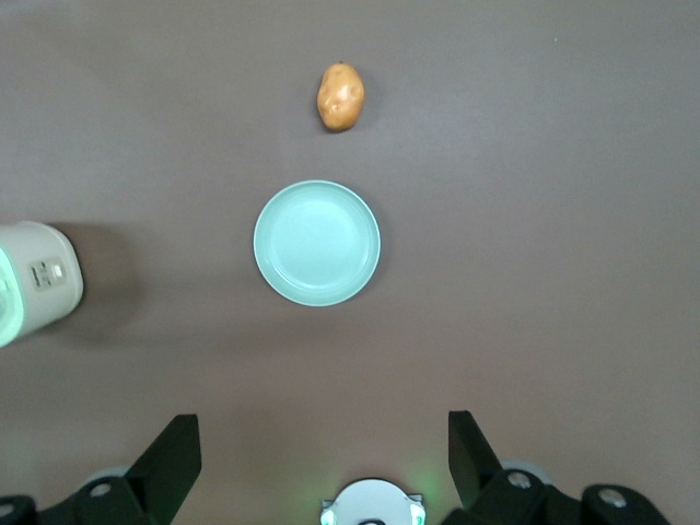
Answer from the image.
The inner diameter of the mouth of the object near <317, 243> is 18 centimetres.
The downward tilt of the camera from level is 80°.
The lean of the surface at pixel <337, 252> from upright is 90°.
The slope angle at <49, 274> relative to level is 88°.
